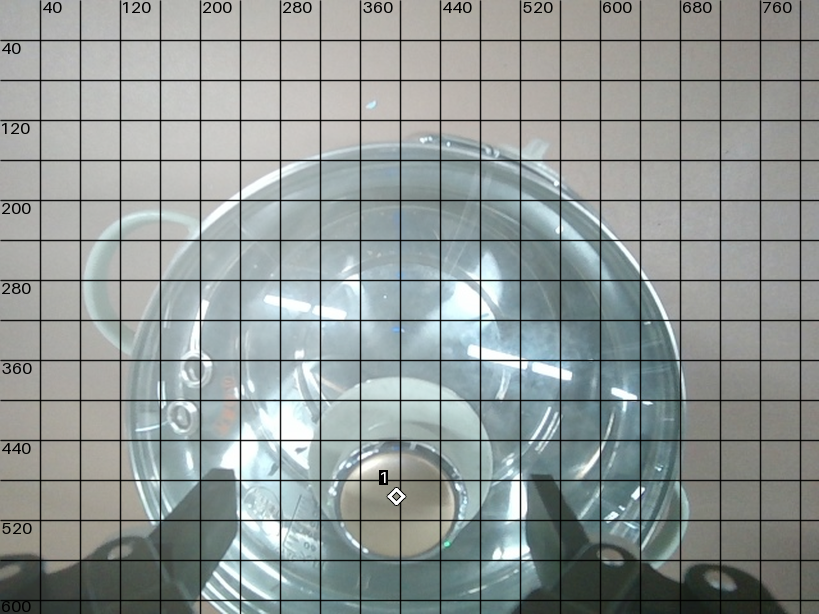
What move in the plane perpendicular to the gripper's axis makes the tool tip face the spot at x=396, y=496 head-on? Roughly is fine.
5 millimetres right, 6 millimetres up
